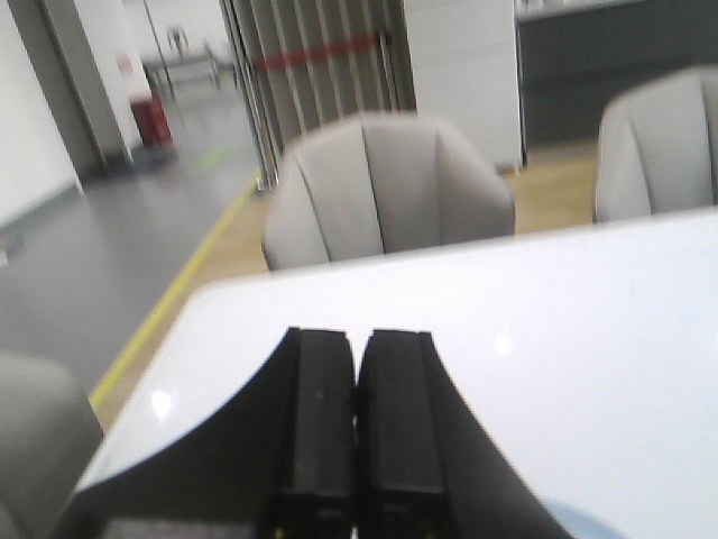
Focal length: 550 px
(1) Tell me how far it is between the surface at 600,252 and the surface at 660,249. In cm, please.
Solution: Approximately 7 cm
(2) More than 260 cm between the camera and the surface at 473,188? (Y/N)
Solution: N
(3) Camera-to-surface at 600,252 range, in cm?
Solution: Approximately 78 cm
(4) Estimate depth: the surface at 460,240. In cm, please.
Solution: Approximately 111 cm
